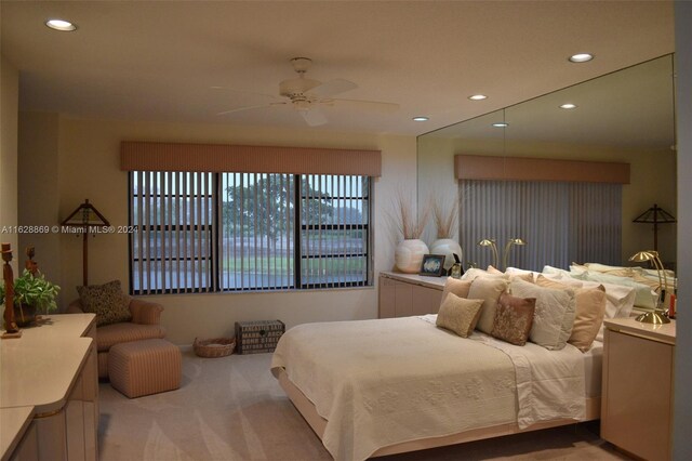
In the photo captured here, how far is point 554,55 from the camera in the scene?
3355mm

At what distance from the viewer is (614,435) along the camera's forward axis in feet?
10.5

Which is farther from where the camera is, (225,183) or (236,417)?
(225,183)

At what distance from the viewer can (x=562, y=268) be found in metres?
4.38

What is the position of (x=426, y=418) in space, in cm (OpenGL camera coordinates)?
(46, -108, -294)

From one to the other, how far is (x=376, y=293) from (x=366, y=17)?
423cm

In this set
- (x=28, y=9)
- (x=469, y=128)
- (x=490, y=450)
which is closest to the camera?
(x=28, y=9)

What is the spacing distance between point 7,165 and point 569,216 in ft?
14.3

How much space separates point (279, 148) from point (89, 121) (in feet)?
6.72

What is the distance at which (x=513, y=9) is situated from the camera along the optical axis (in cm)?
262

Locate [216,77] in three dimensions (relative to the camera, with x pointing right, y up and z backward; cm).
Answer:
(-98, 116, -388)

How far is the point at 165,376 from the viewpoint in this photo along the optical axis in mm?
4270

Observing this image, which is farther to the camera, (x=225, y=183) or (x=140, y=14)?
(x=225, y=183)

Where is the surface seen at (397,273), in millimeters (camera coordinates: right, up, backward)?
(633, -527, -6297)

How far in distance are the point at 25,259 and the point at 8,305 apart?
255cm

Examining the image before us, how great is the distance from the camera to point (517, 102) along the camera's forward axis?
4.69 meters

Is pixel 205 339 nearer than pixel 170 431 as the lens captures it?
No

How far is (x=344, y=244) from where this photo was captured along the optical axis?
21.2 feet

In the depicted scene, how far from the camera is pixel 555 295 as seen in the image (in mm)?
3520

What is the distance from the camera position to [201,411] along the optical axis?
3.87m

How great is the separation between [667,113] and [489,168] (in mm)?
2040

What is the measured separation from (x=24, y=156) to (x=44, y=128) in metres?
0.35

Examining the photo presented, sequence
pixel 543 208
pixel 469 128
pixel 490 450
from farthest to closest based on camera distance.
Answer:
pixel 469 128
pixel 543 208
pixel 490 450
